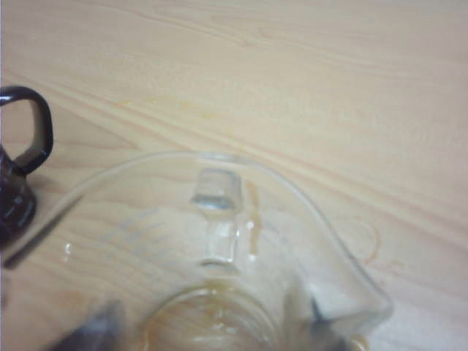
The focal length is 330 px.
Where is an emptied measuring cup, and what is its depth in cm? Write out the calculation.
Pixel: (216, 256)
Endpoints: (32, 251), (348, 252)
Apparent size = √((348 - 32)² + (252 - 251)²) = 316 px
Actual size ≈ 12.2 cm
Distance from the camera = focal length × actual size / apparent size = 330 × 12.2 / 316 = 12.7 cm
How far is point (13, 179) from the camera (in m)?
0.129
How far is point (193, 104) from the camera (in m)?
0.203
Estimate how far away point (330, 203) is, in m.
0.145
